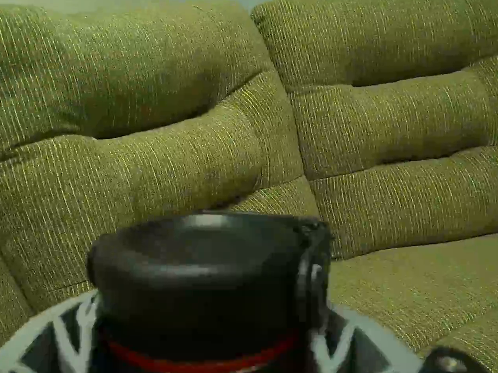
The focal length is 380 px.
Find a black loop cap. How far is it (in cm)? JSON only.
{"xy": [198, 285], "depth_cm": 8.4}
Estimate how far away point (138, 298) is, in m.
0.09
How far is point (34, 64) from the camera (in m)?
0.57
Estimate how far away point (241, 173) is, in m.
0.78
